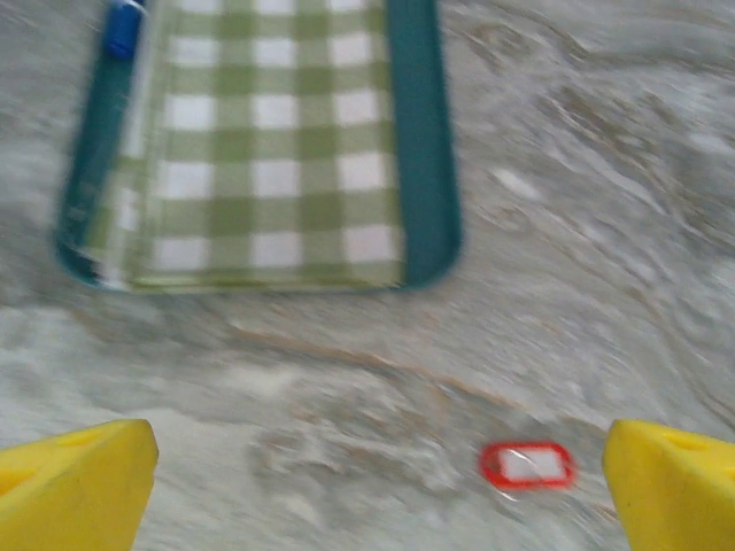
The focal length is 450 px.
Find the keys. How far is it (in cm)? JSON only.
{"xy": [527, 465], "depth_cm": 22.9}
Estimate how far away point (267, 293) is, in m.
0.25
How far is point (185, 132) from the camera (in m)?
0.27
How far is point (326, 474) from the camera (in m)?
0.22
